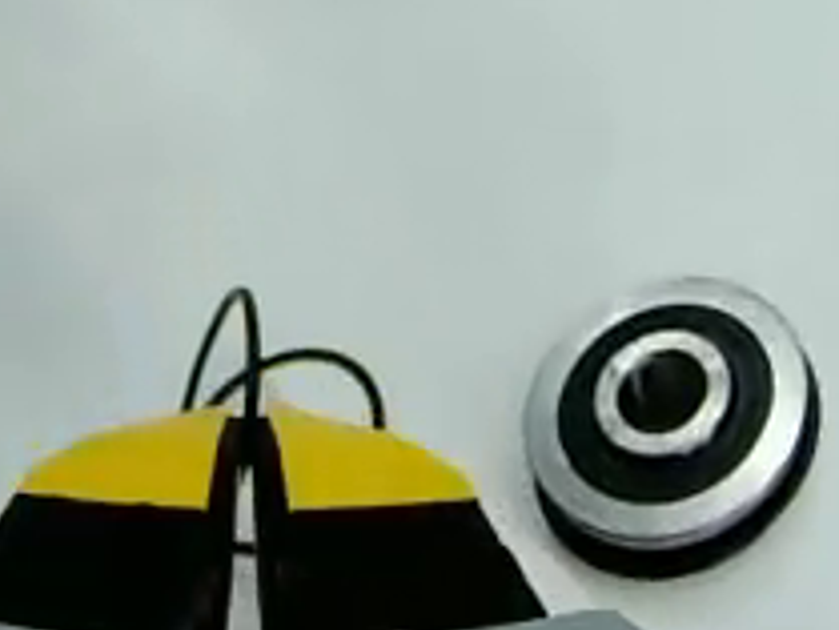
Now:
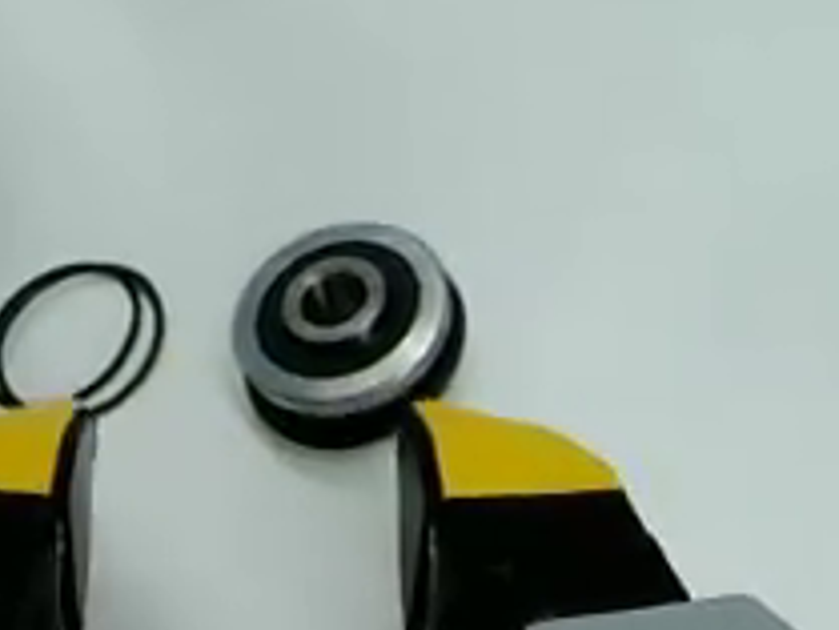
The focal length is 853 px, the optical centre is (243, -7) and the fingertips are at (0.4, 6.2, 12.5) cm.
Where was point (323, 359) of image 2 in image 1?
[651, 476]
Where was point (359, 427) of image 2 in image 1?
[687, 558]
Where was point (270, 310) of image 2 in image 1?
[576, 407]
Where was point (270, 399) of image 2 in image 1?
[576, 522]
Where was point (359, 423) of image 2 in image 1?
[689, 554]
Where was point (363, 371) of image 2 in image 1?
[707, 491]
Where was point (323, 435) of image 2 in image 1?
[638, 562]
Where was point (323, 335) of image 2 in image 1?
[651, 444]
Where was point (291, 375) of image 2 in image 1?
[607, 497]
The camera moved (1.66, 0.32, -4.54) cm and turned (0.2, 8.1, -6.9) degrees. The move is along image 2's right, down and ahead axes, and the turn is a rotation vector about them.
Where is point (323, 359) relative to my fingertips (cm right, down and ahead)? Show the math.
Match in image 1: (651, 476)
Lens distortion: too large to triangulate
Depth by eye ≈ 13.9 cm
Right of the camera ≈ 1.4 cm
Down from the camera ≈ 6.4 cm
From the fingertips = (right, down, depth) − fingertips = (1.4, 6.4, 13.9) − (0.4, 6.2, 12.5) = (1.0, 0.2, 1.4) cm
Is that point where the fingertips would close? maybe
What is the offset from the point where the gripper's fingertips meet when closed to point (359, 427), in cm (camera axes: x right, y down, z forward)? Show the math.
Match in image 1: (687, 558)
Lens distortion: too large to triangulate
Depth by eye ≈ 13.6 cm
Right of the camera ≈ 2.0 cm
Down from the camera ≈ 7.7 cm
From the fingertips = (right, down, depth) − fingertips = (2.0, 7.7, 13.6) − (0.4, 6.2, 12.5) = (1.6, 1.5, 1.1) cm
Is that point where the fingertips would close? maybe
